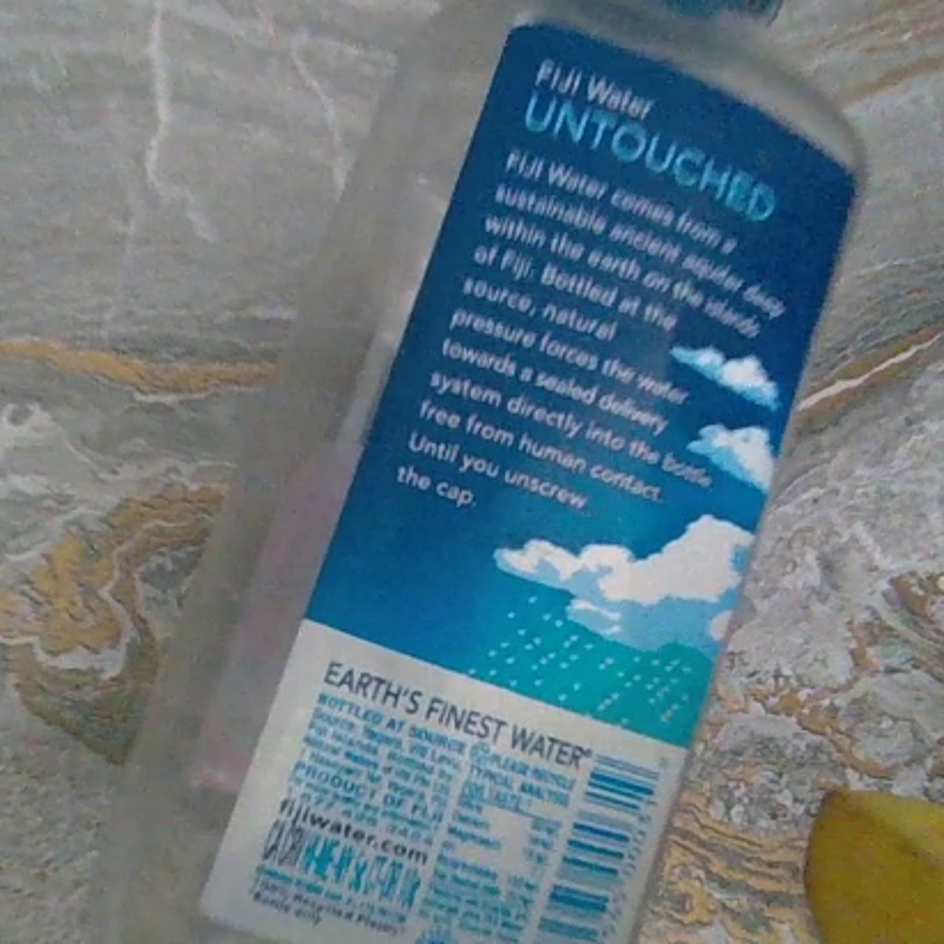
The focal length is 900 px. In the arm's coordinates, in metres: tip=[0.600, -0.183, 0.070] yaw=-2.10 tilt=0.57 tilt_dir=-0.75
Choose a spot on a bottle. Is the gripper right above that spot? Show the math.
Bottle: at (527, 531)
Spot straight below the gripper: (366, 848)
Gap right in the image ≈ 0.013 m
Gap up in the image ≈ 0.032 m
Image right, in the arm's axes = (cos(yaw), sin(yaw)) = (cos(-2.10), sin(-2.10)) = (-0.505, -0.863)
Image up, in the arm's axes = (-sin(yaw), cos(yaw)) = (0.863, -0.505)
Move = gap right × image right + gap up × image up = 0.013 × (-0.505, -0.863) + 0.032 × (0.863, -0.505) = (0.021, -0.027) m
New position = tip + move = (0.600, -0.183) + (0.021, -0.027) = (0.621, -0.210) m
Distance to move = √(0.021² + (-0.027)²) = 0.034 m
Lined up (within 0.02 m)? 0.034 ≥ 0.02, so no
